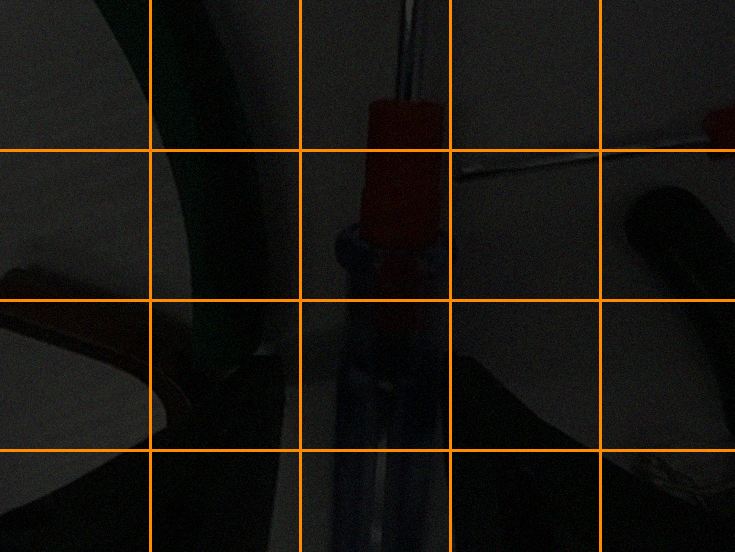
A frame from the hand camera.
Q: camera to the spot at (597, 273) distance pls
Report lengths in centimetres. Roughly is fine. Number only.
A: 14
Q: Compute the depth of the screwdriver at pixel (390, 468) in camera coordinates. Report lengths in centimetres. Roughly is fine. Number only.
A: 14
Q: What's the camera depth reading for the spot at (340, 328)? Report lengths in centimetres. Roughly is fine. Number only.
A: 15
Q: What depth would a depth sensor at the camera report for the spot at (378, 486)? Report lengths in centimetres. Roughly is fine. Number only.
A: 14
